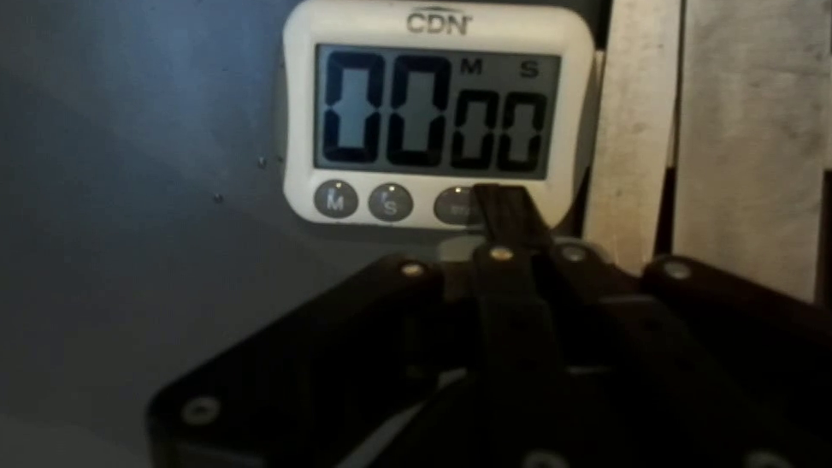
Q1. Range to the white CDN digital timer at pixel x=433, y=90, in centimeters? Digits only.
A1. 16.2

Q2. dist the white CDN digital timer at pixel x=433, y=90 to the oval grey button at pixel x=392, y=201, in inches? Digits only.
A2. 1.3

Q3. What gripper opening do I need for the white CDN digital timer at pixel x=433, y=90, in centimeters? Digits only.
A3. 7.8

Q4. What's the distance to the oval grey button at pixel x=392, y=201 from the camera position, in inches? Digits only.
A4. 6.7

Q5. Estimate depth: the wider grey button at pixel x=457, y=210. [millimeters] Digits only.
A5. 171

